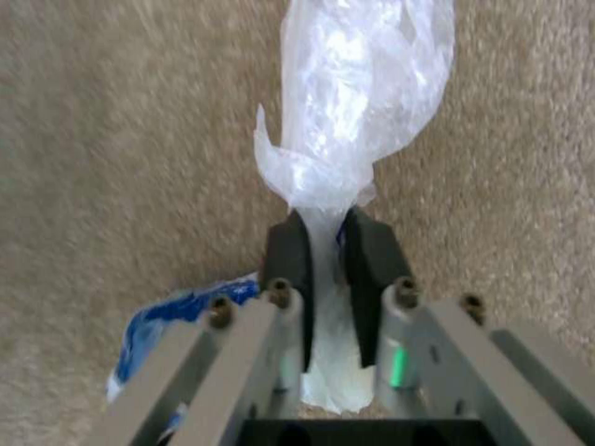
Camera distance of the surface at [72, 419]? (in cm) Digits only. 16.6
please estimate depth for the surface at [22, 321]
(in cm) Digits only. 16.4
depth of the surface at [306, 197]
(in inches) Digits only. 4.9
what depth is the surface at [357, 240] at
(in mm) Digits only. 110
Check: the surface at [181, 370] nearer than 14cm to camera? Yes.
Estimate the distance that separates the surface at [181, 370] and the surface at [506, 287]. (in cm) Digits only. 17.3
